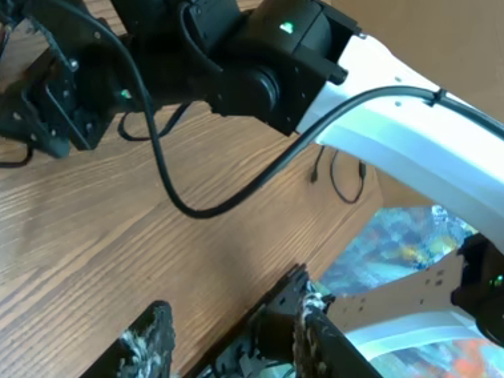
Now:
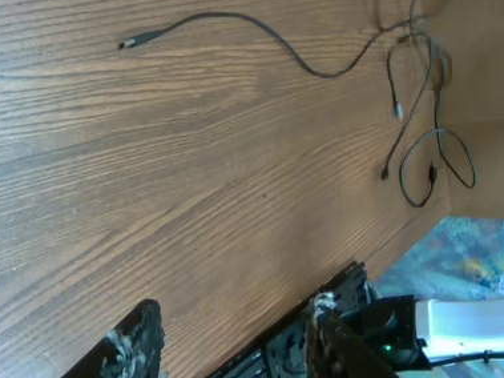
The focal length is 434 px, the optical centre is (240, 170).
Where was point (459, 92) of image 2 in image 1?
hidden
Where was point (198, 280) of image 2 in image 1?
[138, 305]
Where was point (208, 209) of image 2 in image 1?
[141, 232]
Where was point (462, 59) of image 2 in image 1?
hidden
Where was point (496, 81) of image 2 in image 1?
hidden
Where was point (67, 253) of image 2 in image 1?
out of view
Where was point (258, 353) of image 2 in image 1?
[208, 369]
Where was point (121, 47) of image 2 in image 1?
hidden
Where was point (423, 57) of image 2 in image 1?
hidden
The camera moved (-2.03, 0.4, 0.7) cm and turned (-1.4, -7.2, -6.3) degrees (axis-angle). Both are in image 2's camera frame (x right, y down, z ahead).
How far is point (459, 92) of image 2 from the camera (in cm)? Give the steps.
Same point in image 1: hidden, so can't triangulate
Depth by eye ≈ 89.7 cm
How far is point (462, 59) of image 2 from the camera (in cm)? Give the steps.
Same point in image 1: hidden, so can't triangulate
Depth by eye ≈ 87.6 cm
